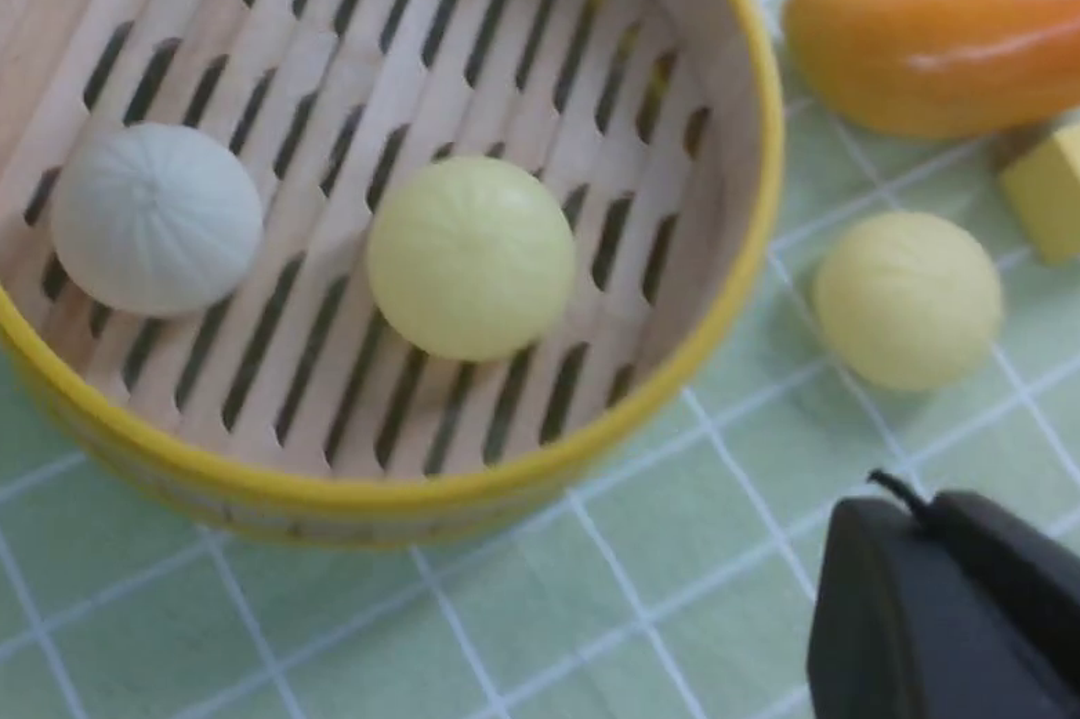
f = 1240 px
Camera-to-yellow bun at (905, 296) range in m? About 0.35 m.
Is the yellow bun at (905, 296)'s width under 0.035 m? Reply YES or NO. NO.
